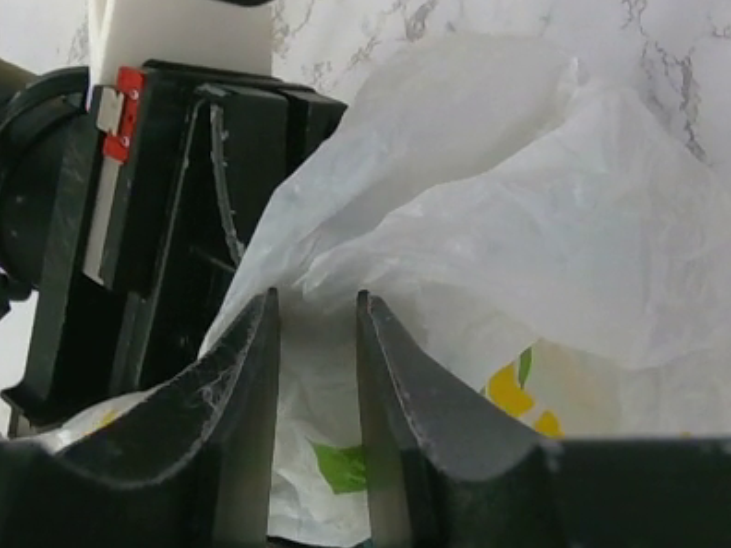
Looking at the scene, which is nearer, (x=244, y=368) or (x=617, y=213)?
(x=244, y=368)

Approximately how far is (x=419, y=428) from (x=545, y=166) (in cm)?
9.8

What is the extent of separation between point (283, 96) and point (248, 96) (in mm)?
13

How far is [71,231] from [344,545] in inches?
3.66

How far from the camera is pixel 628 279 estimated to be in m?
0.17

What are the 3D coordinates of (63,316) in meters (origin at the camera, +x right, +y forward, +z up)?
(-0.070, 0.164, -0.010)

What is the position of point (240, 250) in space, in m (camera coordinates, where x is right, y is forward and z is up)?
(-0.027, 0.155, 0.005)

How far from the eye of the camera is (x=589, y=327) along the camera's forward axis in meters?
0.17

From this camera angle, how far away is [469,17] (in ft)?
1.32

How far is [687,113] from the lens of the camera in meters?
0.36

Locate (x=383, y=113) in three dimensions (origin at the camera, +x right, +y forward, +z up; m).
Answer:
(0.004, 0.169, 0.038)

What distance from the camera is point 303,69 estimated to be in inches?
17.30

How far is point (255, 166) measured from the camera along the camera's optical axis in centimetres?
15.8

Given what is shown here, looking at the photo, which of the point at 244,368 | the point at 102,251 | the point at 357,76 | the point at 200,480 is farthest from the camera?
the point at 357,76

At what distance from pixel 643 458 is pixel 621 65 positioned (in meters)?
0.37

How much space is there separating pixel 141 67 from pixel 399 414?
0.11 m

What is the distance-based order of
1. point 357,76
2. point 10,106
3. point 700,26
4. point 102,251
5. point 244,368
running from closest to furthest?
point 244,368 → point 102,251 → point 10,106 → point 700,26 → point 357,76

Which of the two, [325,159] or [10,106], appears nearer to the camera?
[325,159]

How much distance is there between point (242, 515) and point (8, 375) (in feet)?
1.48

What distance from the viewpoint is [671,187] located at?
0.18 m

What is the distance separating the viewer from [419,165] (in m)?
0.17

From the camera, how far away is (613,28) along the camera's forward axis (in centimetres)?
37.4

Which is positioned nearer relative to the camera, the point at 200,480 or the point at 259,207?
the point at 200,480
